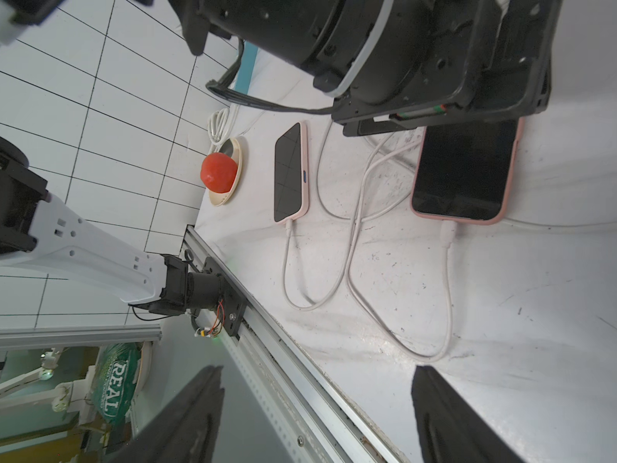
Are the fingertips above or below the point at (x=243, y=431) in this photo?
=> Above
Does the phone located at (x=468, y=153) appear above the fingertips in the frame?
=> Yes
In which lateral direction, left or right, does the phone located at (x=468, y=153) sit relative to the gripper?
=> Right
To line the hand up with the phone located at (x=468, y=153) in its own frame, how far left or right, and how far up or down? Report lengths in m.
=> Right: 0.127 metres; up: 0.045 metres
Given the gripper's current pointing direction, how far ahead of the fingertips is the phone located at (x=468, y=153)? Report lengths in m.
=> 0.165 metres
